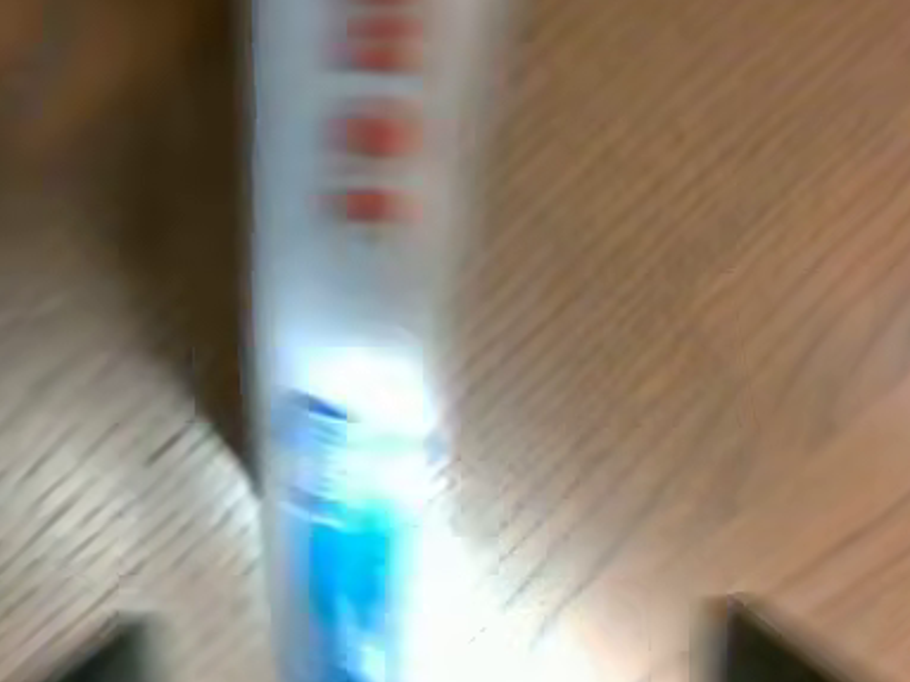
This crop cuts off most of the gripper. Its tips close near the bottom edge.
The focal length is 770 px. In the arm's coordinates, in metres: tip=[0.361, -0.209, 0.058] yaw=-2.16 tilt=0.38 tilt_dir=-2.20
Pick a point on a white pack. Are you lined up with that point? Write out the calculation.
White pack: pixel (340, 395)
Going straight down, the gripper lands at: (291, 432)
Error right in the picture ≈ 0.006 m
Error up in the picture ≈ 0.016 m
Picture right, in the arm's axes = (cos(yaw), sin(yaw)) = (cos(-2.16), sin(-2.16)) = (-0.556, -0.831)
Picture up, in the arm's axes = (-sin(yaw), cos(yaw)) = (0.831, -0.556)
Move = error right × picture right + error up × picture up = 0.006 × (-0.556, -0.831) + 0.016 × (0.831, -0.556) = (0.010, -0.014) m
New position = tip + move = (0.361, -0.209) + (0.010, -0.014) = (0.371, -0.223) m
Distance to move = √(0.010² + (-0.014)²) = 0.017 m
Lined up (within 0.02 m)? 0.017 < 0.02, so yes
